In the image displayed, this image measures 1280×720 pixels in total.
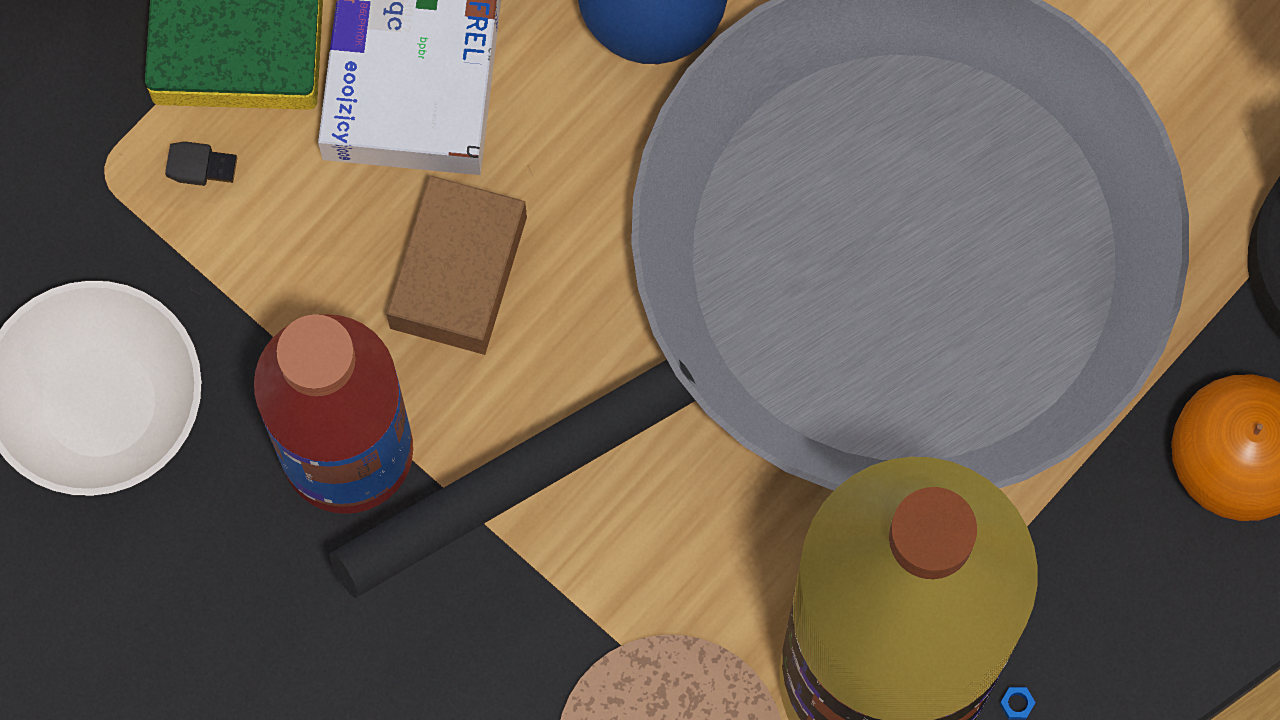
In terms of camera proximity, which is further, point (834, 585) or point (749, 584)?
point (749, 584)

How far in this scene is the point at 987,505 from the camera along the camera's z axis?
1.414 meters

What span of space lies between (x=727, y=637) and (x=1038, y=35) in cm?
29.7

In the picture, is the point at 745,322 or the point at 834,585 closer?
the point at 834,585

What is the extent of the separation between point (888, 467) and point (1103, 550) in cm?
26.6

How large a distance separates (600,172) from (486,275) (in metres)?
0.078

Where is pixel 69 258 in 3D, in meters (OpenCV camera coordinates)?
(-0.252, -0.045, 1.706)

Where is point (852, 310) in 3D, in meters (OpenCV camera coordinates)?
(0.093, -0.022, 1.694)

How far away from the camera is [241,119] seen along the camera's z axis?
172.0 centimetres

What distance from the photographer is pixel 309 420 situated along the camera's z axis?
5.074 feet

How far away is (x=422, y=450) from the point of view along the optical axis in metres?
1.683

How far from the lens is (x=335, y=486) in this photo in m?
1.623

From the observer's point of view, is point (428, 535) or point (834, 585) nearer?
point (834, 585)

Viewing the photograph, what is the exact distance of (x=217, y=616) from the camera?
1666 mm

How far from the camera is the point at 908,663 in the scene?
4.628ft

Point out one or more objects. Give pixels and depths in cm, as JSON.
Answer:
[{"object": "pan", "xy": [877, 255], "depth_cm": 170.0}, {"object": "box", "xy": [457, 265], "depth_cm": 167.6}]

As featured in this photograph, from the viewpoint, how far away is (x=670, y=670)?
1.655 meters

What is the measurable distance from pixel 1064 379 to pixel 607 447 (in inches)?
8.15
